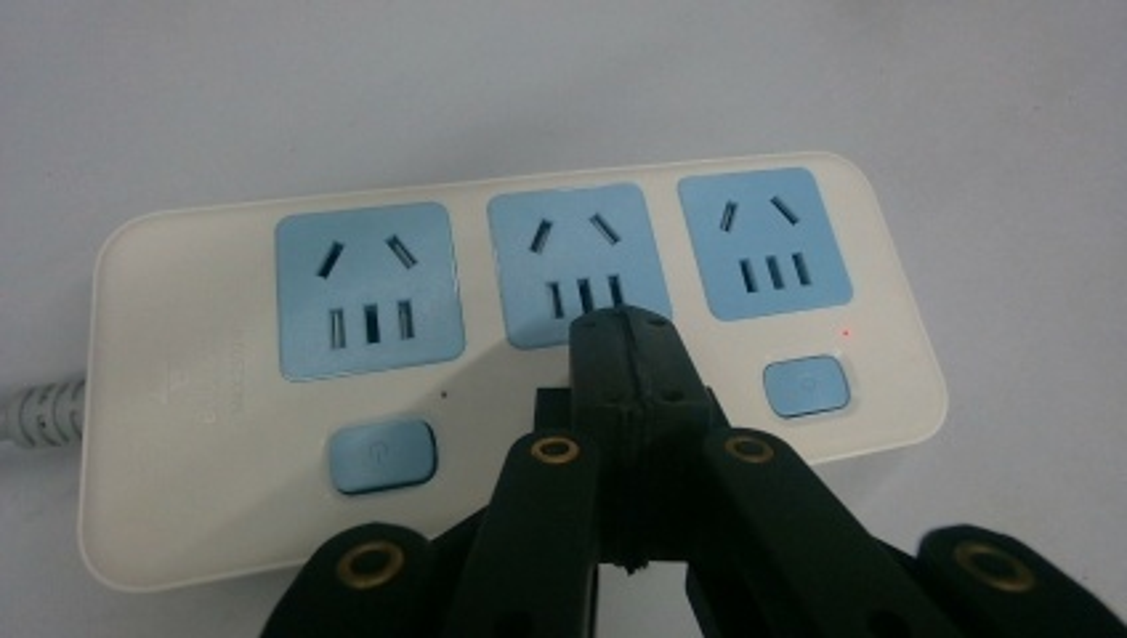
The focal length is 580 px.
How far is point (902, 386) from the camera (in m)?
0.12
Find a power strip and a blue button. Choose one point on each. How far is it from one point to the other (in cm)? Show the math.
Power strip: at (330, 336), depth ≈ 10.9 cm
Blue button: at (804, 381), depth ≈ 11.8 cm
Difference across the image ≈ 9.4 cm
Depth difference = 11.8 − 10.9 = 0.9 cm
Total distance = √(difference across the image² + depth difference²) = √(9.4² + 0.9²) = 9.4 cm
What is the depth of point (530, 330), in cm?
11.4
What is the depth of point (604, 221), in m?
0.12
